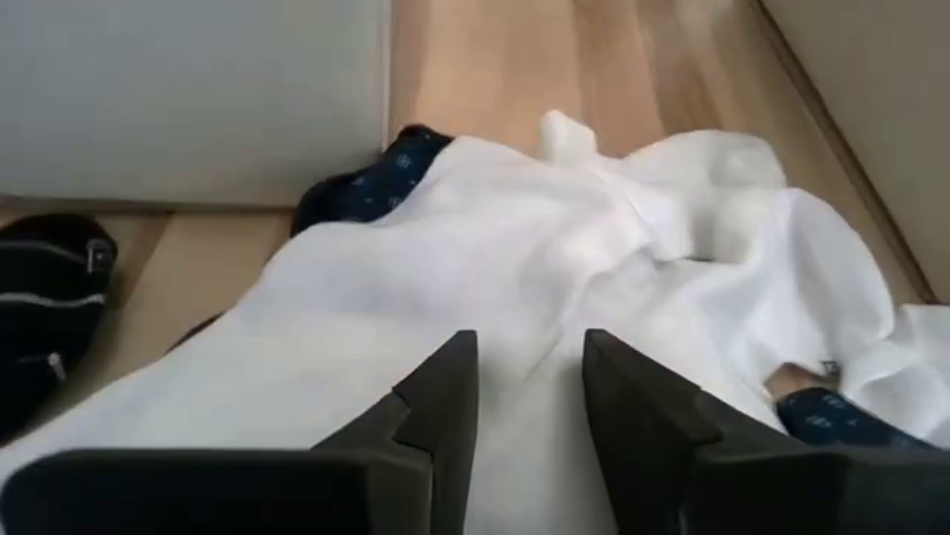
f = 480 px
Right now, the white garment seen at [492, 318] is 1.7cm from the gripper tips.
